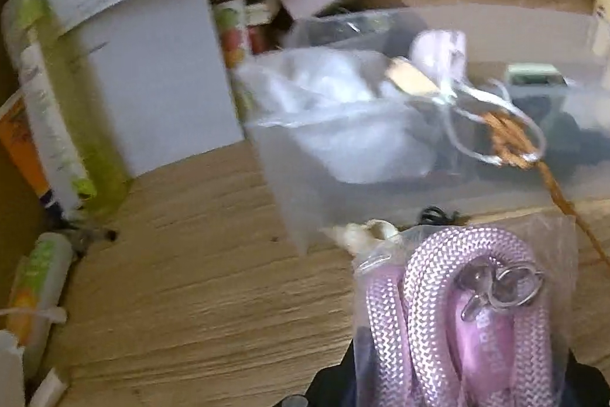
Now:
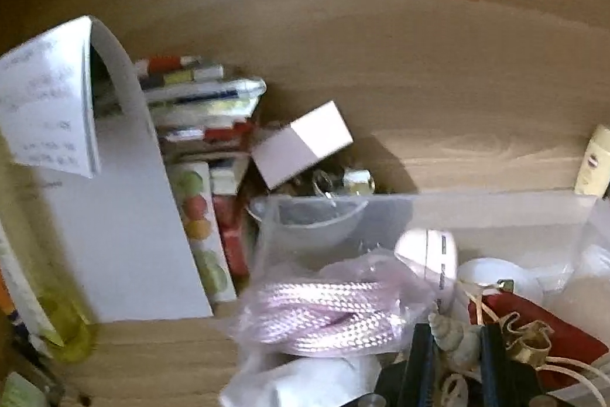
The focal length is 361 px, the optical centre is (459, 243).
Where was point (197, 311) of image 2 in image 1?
[228, 139]
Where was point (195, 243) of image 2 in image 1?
[230, 71]
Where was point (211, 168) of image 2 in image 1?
[247, 4]
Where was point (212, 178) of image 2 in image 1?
[248, 12]
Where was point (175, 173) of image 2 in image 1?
[215, 9]
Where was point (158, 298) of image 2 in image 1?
[193, 132]
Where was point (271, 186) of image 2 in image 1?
[299, 23]
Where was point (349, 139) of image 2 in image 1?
out of view
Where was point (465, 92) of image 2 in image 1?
out of view
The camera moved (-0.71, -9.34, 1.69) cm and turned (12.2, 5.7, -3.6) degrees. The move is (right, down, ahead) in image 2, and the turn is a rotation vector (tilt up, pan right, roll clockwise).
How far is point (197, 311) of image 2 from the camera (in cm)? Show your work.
Match in image 1: (228, 139)
Lens distortion: too large to triangulate
Depth: about 20.8 cm
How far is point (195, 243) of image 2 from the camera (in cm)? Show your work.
Match in image 1: (230, 71)
Lens distortion: too large to triangulate
Depth: about 19.4 cm
